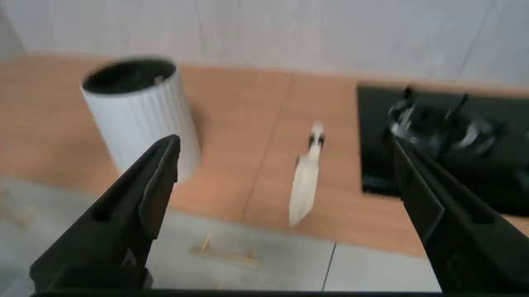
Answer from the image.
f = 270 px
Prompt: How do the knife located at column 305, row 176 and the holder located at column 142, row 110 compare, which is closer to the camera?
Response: Should be the holder.

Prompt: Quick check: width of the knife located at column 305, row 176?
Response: Probably around 4.1 centimetres.

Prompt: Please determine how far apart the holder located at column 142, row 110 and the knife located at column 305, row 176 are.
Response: roughly 29.4 centimetres

